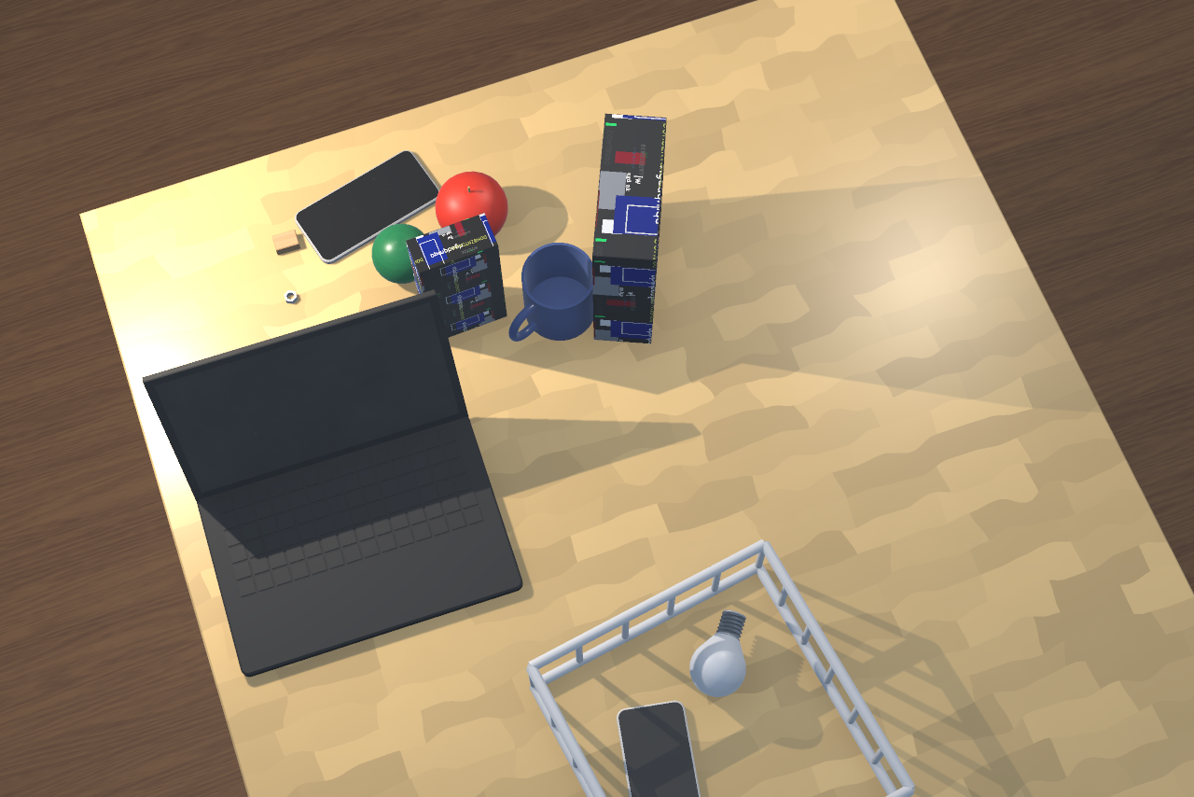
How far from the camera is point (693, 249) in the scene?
2042 millimetres

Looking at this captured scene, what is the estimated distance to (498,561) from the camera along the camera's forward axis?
1.90 m

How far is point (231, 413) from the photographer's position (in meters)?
1.85

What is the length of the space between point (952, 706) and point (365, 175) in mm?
877

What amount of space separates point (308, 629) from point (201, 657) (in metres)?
0.88

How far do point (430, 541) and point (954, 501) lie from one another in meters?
0.56

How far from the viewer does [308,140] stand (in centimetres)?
301.4

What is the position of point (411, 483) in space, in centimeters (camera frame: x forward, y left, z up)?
(192.6, 19.7, -9.1)

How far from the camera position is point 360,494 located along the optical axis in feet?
6.31

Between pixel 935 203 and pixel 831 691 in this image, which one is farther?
pixel 935 203

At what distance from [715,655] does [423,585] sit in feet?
1.03

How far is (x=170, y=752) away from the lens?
2.64 metres

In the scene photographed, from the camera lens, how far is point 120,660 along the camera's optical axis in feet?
8.82

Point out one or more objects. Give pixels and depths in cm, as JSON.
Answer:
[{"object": "block", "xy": [285, 242], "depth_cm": 203.4}, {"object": "box", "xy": [628, 228], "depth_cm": 181.8}]

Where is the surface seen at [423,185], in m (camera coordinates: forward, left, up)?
(2.065, 0.198, 0.243)

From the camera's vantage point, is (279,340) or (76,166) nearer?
(279,340)

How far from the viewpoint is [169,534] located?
9.056 ft
